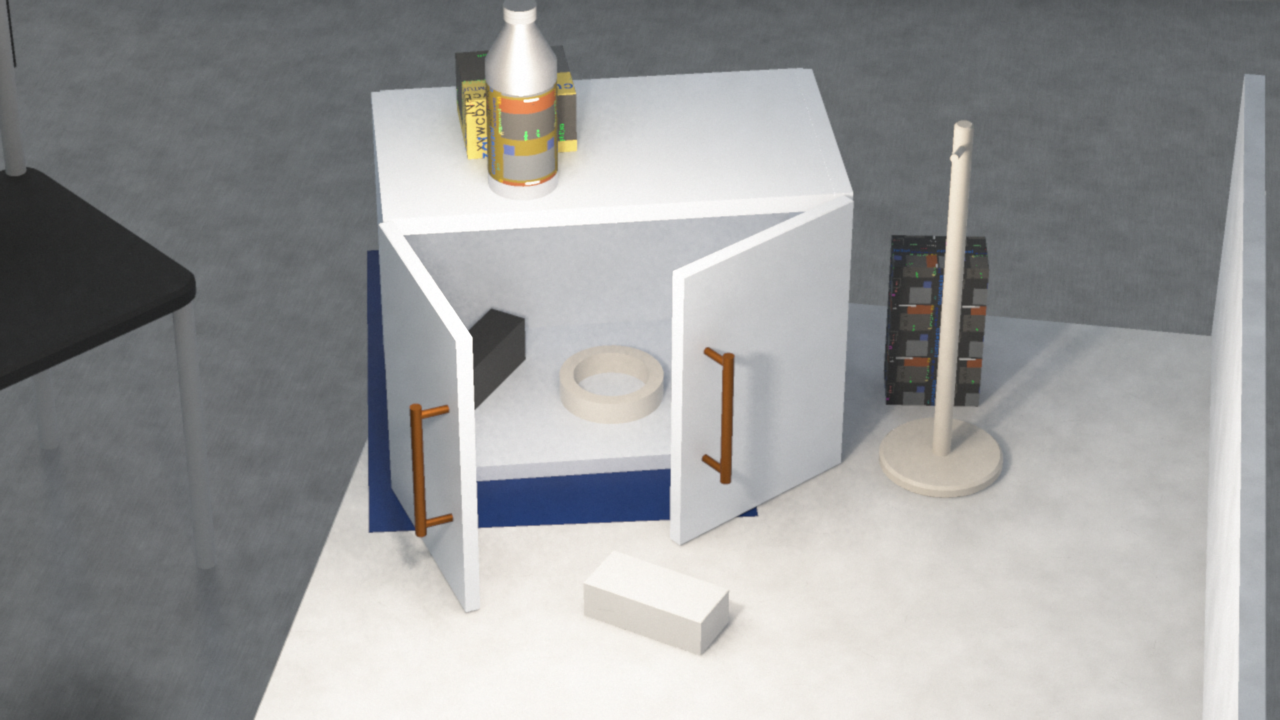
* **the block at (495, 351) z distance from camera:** 3.13 meters
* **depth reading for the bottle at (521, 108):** 2.86 meters
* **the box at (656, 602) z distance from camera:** 2.84 meters
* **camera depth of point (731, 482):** 2.98 meters
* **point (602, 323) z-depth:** 3.26 meters
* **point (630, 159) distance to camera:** 2.97 meters
